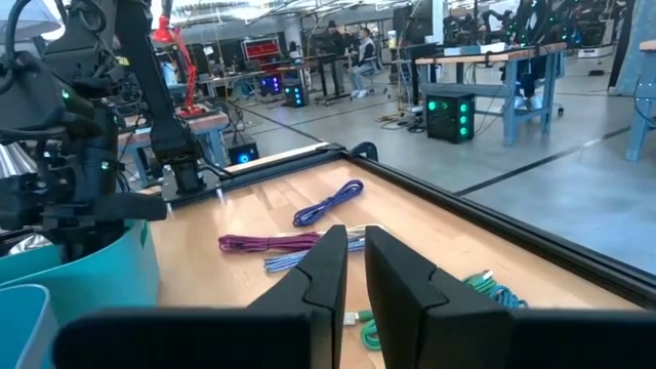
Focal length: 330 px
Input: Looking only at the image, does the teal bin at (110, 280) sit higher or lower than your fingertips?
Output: lower
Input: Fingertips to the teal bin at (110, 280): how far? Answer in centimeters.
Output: 29.7
